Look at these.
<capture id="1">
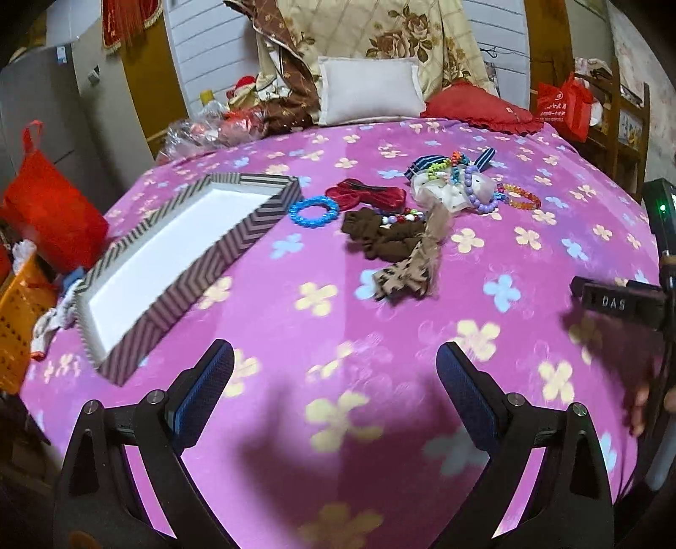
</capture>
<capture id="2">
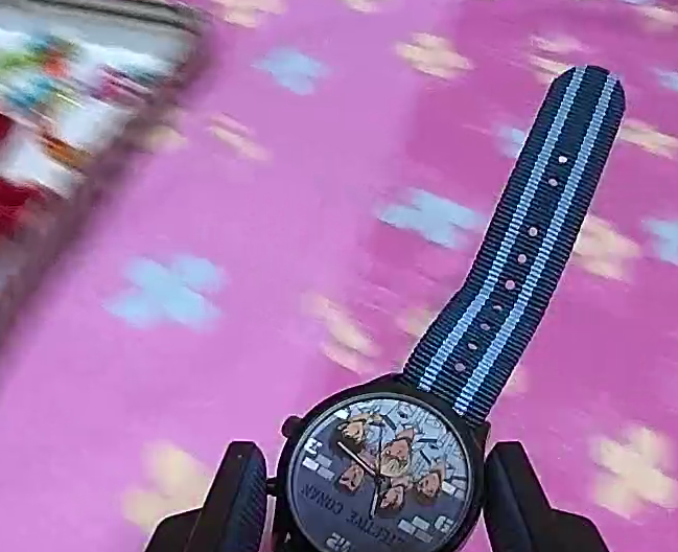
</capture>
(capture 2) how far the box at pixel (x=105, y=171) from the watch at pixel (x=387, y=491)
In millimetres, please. Just about 210 millimetres.
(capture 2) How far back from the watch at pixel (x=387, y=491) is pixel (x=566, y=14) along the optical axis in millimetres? I'd say 348 millimetres.
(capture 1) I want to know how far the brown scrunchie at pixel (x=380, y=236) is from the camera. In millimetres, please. Approximately 244 millimetres.
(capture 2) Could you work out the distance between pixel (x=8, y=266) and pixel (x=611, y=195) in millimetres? Estimated: 301 millimetres.
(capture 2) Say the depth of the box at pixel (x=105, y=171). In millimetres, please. Approximately 270 millimetres.
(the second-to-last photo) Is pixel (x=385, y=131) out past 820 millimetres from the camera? No
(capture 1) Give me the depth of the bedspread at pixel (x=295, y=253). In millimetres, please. I'd estimate 274 millimetres.
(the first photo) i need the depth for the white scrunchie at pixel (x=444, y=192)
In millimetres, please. About 282 millimetres from the camera.
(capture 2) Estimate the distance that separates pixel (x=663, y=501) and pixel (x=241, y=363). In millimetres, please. Around 174 millimetres, point to point.
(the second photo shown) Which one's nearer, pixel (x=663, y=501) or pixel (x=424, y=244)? Pixel (x=663, y=501).
